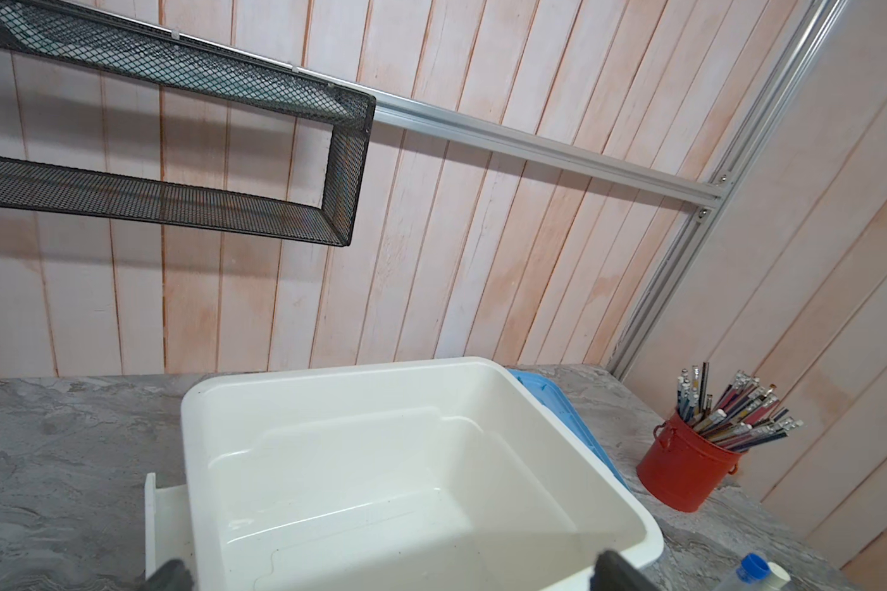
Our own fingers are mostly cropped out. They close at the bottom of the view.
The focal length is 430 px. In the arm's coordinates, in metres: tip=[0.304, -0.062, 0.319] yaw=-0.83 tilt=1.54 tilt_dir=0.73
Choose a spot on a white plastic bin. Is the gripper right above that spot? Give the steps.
White plastic bin: pixel (409, 514)
Spot straight below the gripper: below the image
Offset right in the image ≈ 0.092 m
Offset up in the image ≈ 0.283 m
Image right, in the arm's axes = (cos(yaw), sin(yaw)) = (cos(-0.83), sin(-0.83)) = (0.675, -0.738)
Image up, in the arm's axes = (-sin(yaw), cos(yaw)) = (0.738, 0.675)
Move = offset right * image right + offset up * image up = 0.092 * (0.675, -0.738) + 0.283 * (0.738, 0.675) = (0.271, 0.123) m
New position = tip + move = (0.304, -0.062) + (0.271, 0.123) = (0.575, 0.061) m
Length of the move = sqrt(0.271^2 + 0.123^2) = 0.298 m
Lined up (within 0.02 m)? 0.298 >= 0.02, so no
